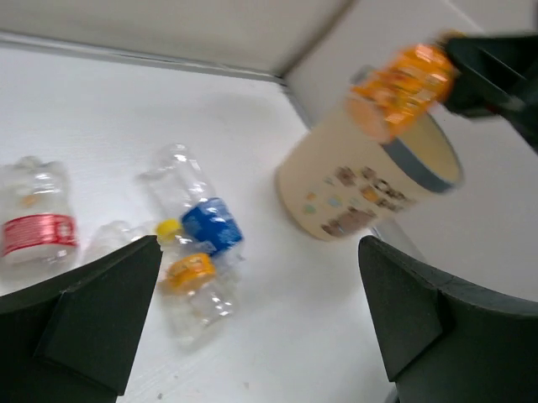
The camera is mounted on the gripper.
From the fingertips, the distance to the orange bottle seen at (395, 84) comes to 8 in.
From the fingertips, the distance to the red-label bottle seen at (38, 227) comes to 10 in.
